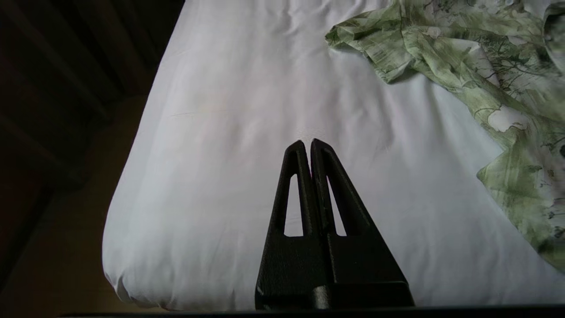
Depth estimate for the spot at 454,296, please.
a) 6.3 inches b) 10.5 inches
b

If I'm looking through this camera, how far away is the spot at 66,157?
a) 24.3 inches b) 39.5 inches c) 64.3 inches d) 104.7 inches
b

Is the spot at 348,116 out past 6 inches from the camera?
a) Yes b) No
a

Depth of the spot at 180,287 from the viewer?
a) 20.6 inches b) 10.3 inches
b

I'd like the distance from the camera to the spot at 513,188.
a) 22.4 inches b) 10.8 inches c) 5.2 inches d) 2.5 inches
b

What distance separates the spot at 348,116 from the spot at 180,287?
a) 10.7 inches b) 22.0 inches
a

